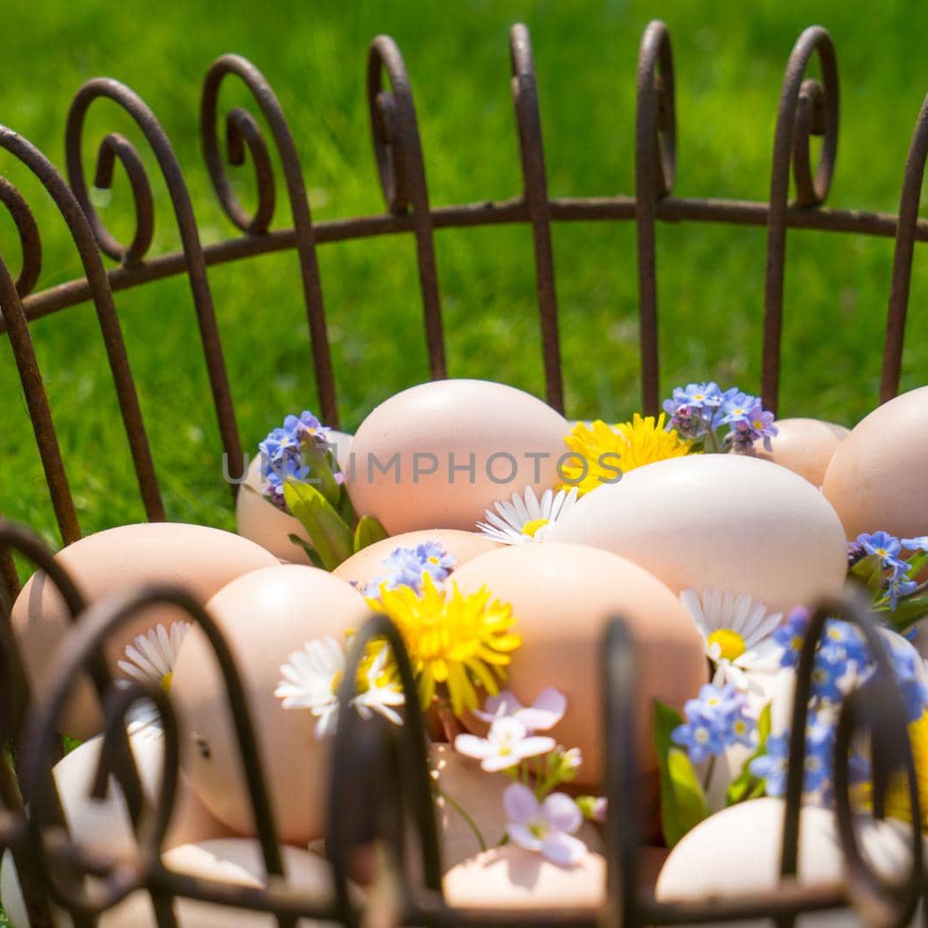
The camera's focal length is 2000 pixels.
Physically, the brown egg located at x=717, y=528 is about 2.2 inches in length.
Physically, the pink flower located at x=503, y=744 is about 0.7 inches in length.
Physically, the curled wire loop located at x=147, y=225 is about 4.0 inches in length.
Of the green leaf located at x=677, y=779 and the curled wire loop located at x=147, y=225, nearest the camera position is the green leaf.
